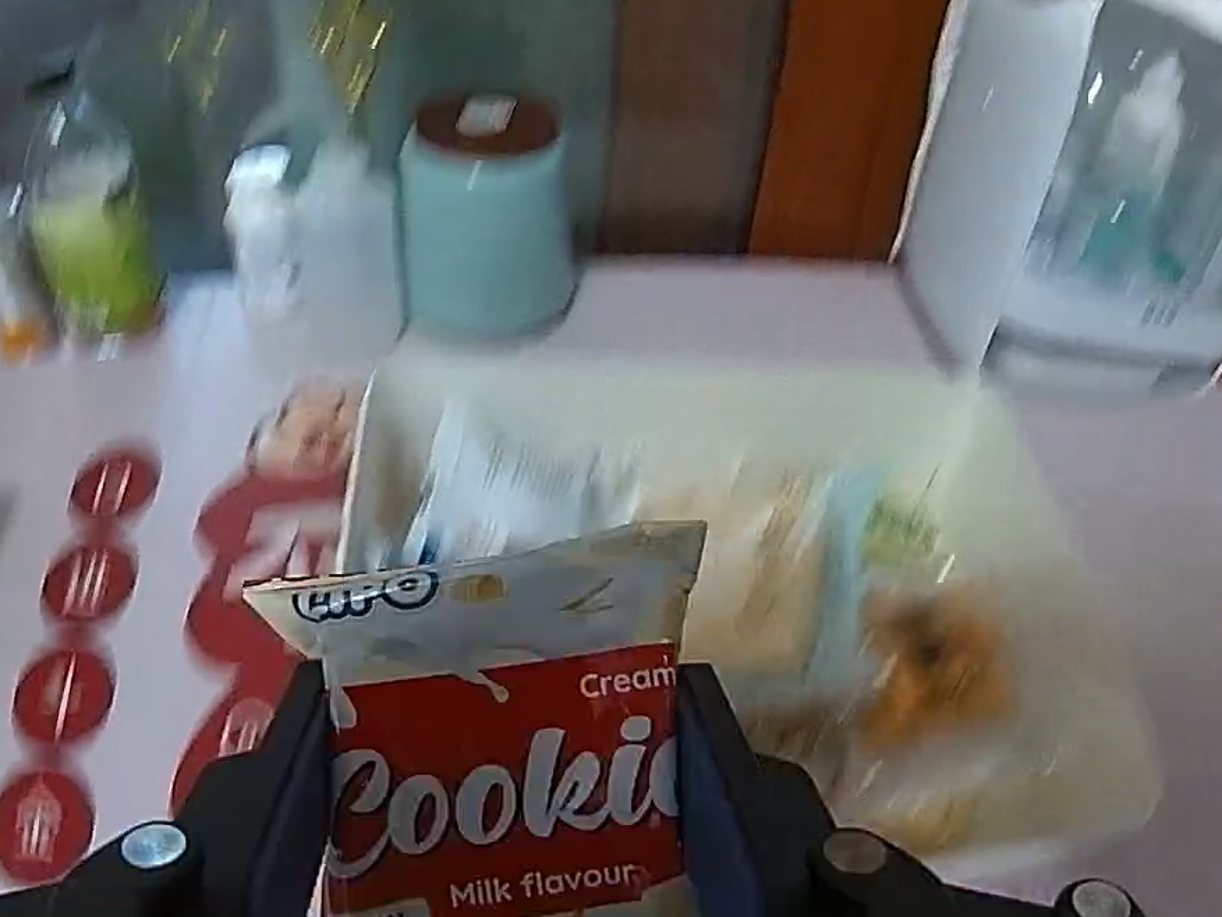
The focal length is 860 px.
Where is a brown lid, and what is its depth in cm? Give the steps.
Location: (485, 127)
Edge pixels: (414, 126), (558, 126)
Size in the image = 558 − 414 = 144 px
Actual size ≈ 8.4 cm
Depth = focal length × actual size / size in the image = 860 × 8.4 / 144 = 50.2 cm
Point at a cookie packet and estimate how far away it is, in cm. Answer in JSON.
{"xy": [500, 888], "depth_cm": 9.9}
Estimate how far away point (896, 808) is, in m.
0.266
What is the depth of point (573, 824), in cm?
10.2
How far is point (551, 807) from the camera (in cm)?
10.3
